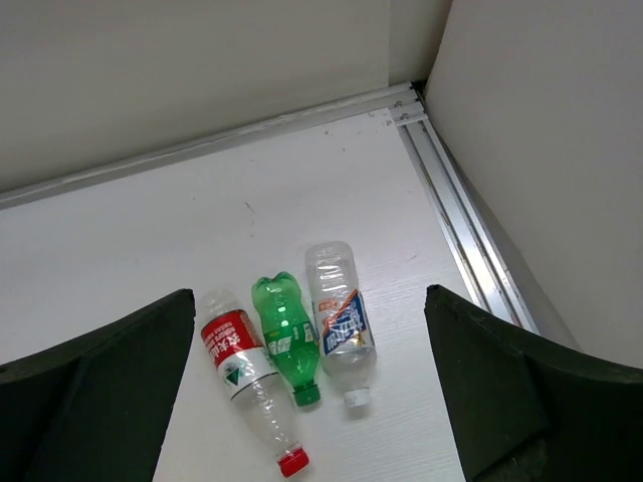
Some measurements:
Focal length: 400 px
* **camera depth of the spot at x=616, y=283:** 39 centimetres
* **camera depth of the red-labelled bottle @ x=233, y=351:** 45 centimetres
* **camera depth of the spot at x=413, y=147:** 63 centimetres
